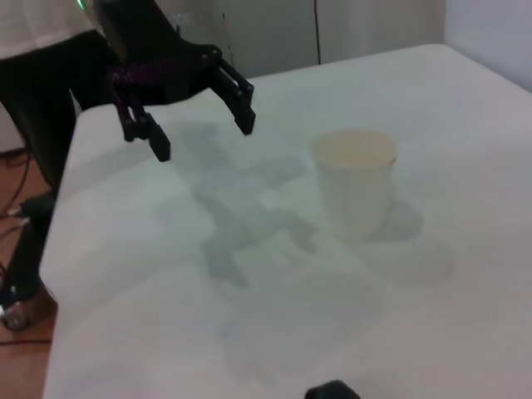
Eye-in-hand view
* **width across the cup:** 6 centimetres
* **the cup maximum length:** 10 centimetres
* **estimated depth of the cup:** 43 centimetres
